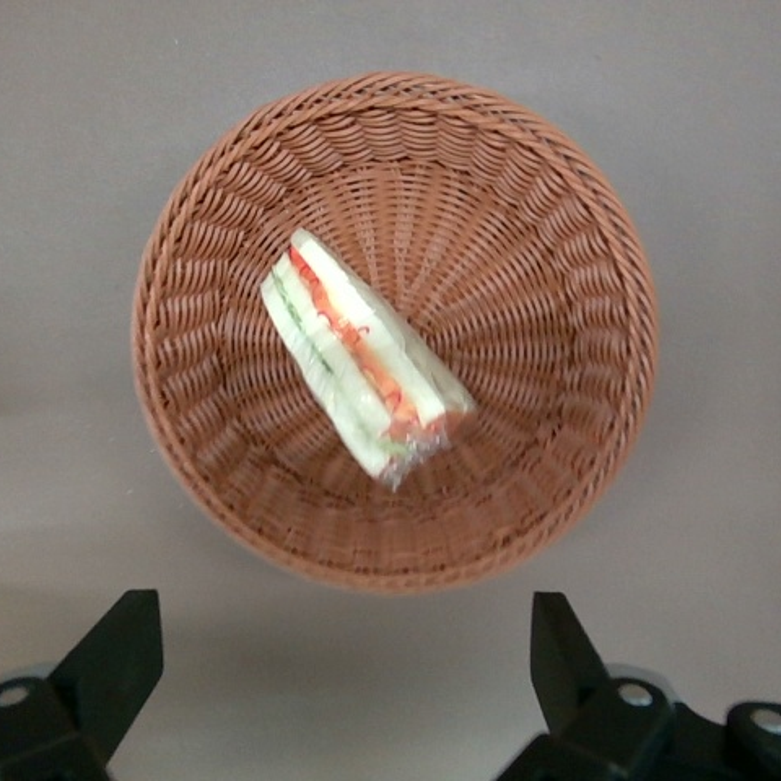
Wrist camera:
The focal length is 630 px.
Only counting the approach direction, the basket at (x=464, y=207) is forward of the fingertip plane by 0.228 metres.
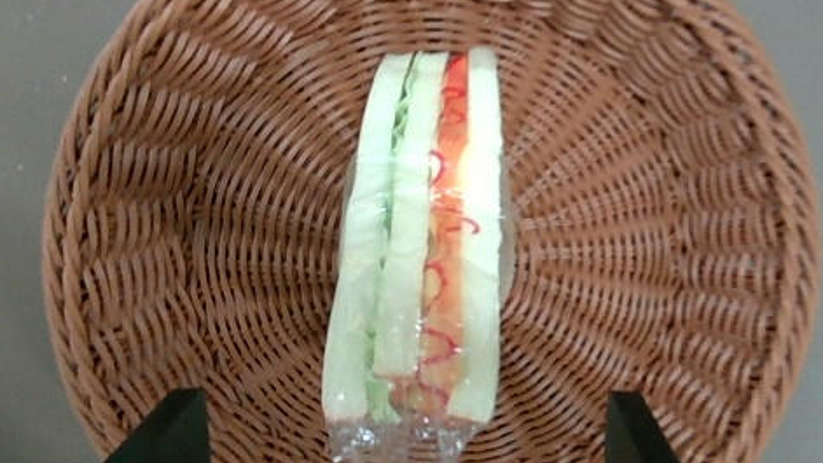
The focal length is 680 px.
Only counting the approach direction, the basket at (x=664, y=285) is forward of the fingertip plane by 0.138 metres.
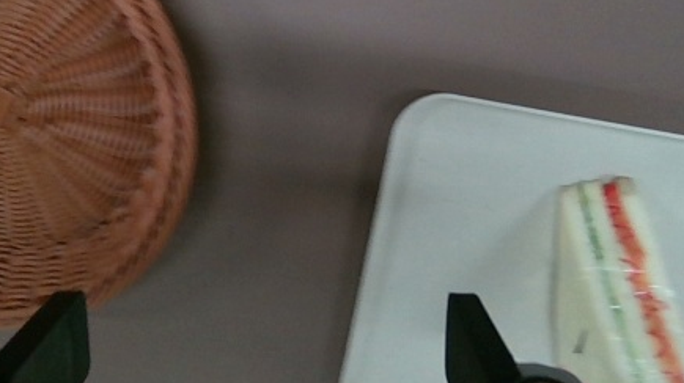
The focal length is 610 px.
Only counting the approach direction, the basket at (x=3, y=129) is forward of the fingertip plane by 0.258 metres.
